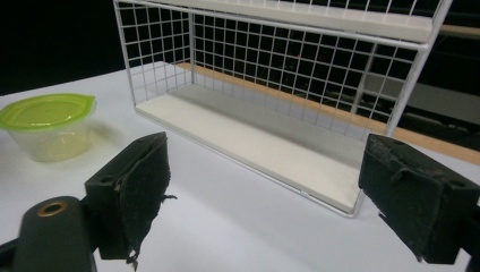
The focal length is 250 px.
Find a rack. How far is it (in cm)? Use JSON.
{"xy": [297, 103], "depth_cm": 52.9}
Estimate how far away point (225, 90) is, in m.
0.561
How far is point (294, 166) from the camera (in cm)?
33.0
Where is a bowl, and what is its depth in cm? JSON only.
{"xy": [44, 120], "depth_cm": 30.7}
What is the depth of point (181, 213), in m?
0.271
